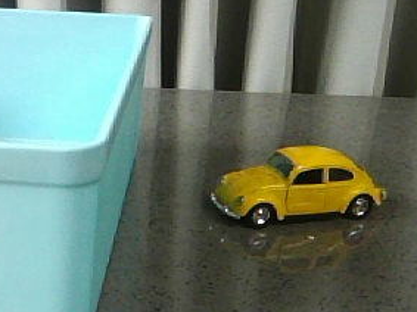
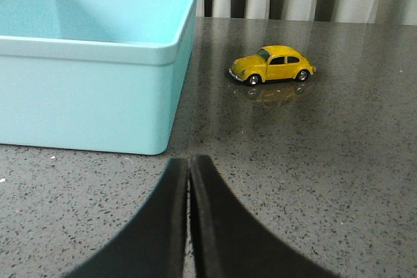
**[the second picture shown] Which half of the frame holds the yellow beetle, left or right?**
right

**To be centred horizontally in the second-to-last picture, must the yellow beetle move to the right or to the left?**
left

